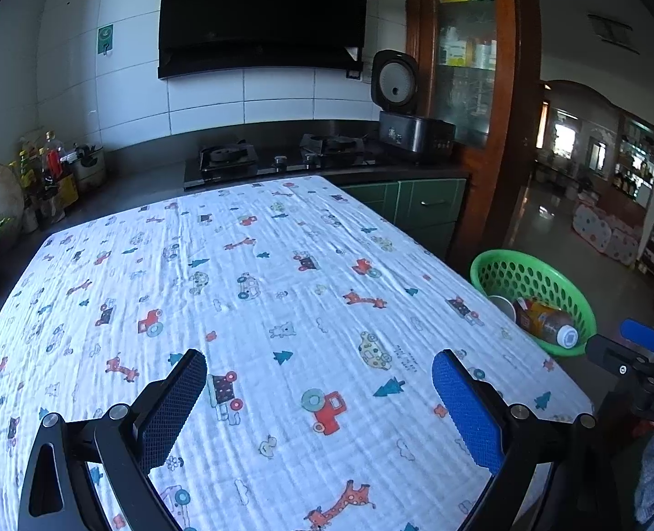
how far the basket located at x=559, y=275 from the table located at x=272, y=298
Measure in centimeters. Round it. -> 55 cm.
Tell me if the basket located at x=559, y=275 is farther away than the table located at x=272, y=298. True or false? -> True.
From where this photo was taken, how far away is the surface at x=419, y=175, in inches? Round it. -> 38 in.
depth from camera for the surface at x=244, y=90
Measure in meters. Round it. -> 1.01 m.
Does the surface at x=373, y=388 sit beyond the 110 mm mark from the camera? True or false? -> True.
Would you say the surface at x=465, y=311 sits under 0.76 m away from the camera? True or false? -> True.
